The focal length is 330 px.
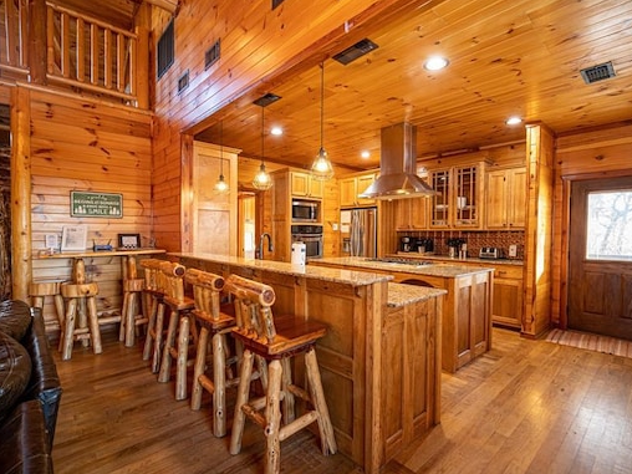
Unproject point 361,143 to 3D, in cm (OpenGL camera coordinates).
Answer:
(72, 147, -516)

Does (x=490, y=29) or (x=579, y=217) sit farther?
(x=579, y=217)

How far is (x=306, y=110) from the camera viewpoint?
3796mm

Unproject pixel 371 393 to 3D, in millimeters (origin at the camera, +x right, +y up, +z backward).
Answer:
(296, -837, -1723)

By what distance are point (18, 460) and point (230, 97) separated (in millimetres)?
2752

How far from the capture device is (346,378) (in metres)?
1.88

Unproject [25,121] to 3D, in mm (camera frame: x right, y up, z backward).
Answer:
(-3171, 1261, -3650)

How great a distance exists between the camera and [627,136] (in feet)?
12.5

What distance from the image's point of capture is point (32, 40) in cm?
396

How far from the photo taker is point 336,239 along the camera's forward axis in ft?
21.5

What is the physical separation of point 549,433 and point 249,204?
8224 millimetres

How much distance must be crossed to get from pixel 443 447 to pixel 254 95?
291 cm

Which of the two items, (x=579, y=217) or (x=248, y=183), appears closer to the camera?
(x=579, y=217)

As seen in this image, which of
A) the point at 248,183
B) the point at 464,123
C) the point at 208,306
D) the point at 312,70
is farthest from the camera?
the point at 248,183

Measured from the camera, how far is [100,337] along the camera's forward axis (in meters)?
3.67

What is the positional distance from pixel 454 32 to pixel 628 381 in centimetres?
324

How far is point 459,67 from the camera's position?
273 cm

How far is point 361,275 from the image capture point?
6.35ft

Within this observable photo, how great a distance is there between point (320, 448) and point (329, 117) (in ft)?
11.2

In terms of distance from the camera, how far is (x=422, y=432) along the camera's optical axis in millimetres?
2084

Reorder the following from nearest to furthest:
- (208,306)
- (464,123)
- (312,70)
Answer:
(208,306) → (312,70) → (464,123)

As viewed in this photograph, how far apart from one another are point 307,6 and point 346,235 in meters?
4.46

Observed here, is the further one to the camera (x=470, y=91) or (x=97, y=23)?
(x=97, y=23)
